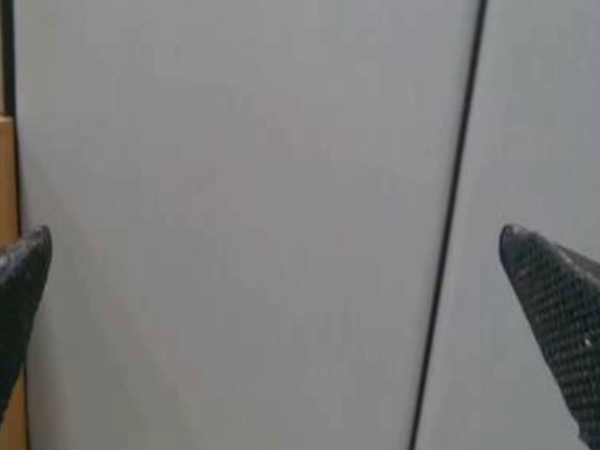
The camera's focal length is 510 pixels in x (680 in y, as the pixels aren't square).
dist the surface at (441, 144) to the surface at (387, 50) (cm)	9.1
distant one of the surface at (584, 327), the surface at (236, 346)	surface at (236, 346)
the surface at (126, 203) distance from lens (cm)	64.4
measured distance the surface at (236, 346) to the surface at (435, 269) (cm)	25.5
direct distance the surface at (584, 327)–the surface at (126, 203) (cm)	61.1
depth of the surface at (383, 449) (cm)	64.3
distance camera to the surface at (441, 144) (cm)	54.7
the surface at (387, 50) camera range (cm)	53.7
